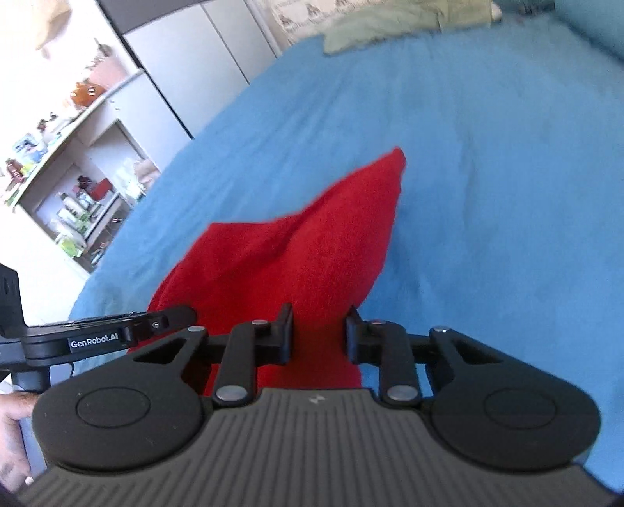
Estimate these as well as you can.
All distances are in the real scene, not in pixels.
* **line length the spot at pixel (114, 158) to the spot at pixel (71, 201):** 25.5 cm
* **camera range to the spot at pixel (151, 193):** 61.9 cm
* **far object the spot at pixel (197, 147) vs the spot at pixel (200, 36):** The spot at pixel (200, 36)
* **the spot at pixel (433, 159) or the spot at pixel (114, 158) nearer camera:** The spot at pixel (433, 159)
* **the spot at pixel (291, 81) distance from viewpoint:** 80.1 cm
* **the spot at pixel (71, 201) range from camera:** 84.9 cm
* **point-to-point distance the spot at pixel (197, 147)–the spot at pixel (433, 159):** 59.8 cm
